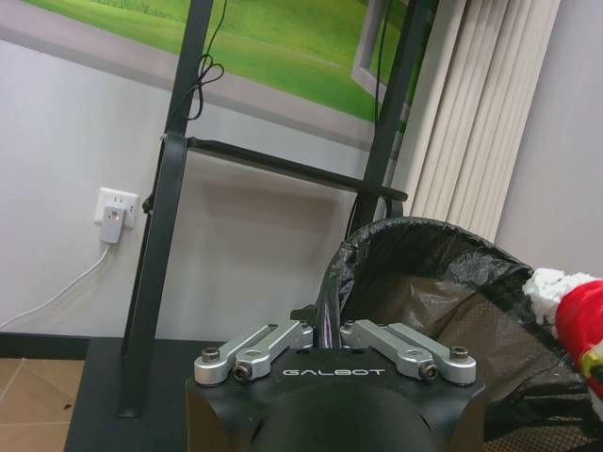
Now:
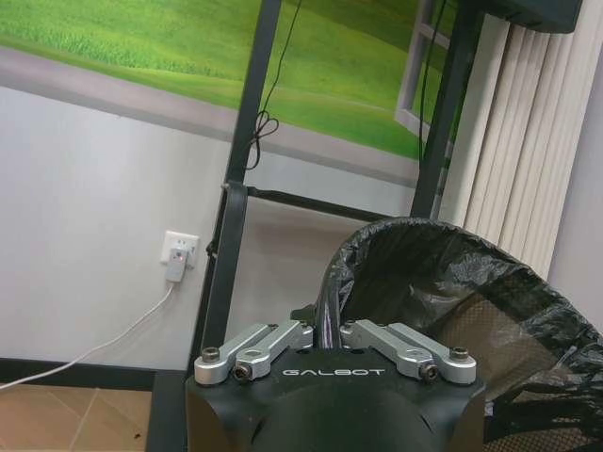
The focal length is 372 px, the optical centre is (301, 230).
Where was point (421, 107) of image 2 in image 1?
[378, 67]
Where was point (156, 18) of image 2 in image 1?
out of view
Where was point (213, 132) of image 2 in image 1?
[151, 78]
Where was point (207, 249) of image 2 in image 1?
[143, 205]
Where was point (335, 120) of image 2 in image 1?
[289, 74]
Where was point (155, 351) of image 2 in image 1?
[91, 318]
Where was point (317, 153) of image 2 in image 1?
[268, 108]
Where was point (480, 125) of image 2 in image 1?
[437, 87]
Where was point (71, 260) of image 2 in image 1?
out of view
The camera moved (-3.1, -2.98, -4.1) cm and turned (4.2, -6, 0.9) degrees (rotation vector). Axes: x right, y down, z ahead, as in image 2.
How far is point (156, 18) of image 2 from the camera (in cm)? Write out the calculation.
Match in image 1: out of view, so can't triangulate
Depth by eye ≈ 89.1 cm
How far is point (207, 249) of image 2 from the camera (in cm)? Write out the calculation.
Match in image 1: (143, 205)
Lens distortion: small
Without the rotation = (143, 205) rotated by (-4.2, 6, -0.9) degrees = (187, 235)
Parallax in x = 187 - 207 = -20 px
Pixels from centre = 187 - 301 = -114 px
Depth = (focal length * move right - pixels from centre * move ahead) / parallax = (372 * (-3.1) - (-114) * (-4.1)) / (-20) = (-1153.2 - 467.4) / (-20) = -1620.6 / (-20) = 81.0 cm
